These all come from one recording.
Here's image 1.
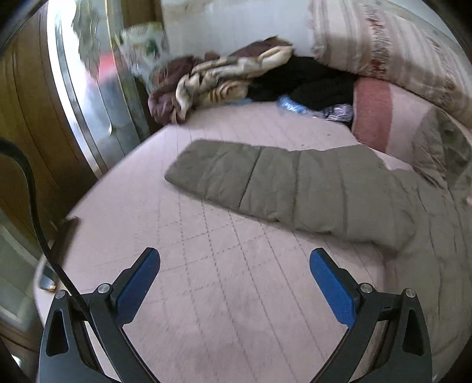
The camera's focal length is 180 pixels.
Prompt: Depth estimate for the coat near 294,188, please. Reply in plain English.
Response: The camera is 0.246 meters from the coat near 294,188.

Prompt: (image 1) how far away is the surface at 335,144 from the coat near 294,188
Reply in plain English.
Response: approx 0.236 meters

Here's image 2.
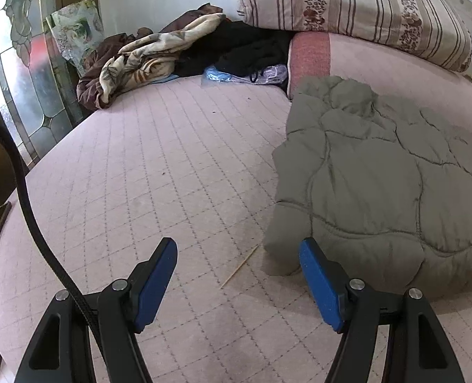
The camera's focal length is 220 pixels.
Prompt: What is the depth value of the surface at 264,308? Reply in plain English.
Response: About 0.177 meters from the camera.

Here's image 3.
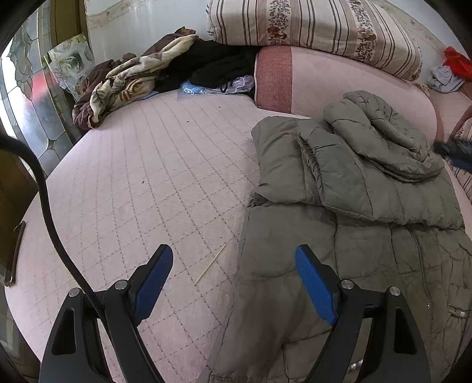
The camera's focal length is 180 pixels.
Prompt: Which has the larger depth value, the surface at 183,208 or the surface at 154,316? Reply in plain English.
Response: I'd go with the surface at 183,208.

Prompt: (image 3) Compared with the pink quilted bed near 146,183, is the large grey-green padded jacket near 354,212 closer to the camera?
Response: Yep.

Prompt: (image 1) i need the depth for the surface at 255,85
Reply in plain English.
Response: Approximately 0.551 meters.

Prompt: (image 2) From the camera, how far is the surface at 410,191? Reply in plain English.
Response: Looks like 0.135 meters.

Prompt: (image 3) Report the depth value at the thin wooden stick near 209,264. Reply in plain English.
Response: That's 0.190 meters.

